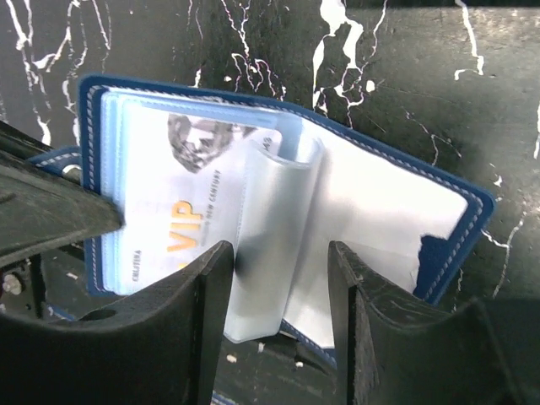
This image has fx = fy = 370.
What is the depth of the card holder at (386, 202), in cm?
13.7
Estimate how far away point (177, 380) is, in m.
0.08
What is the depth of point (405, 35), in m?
0.15
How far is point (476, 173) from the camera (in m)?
0.15
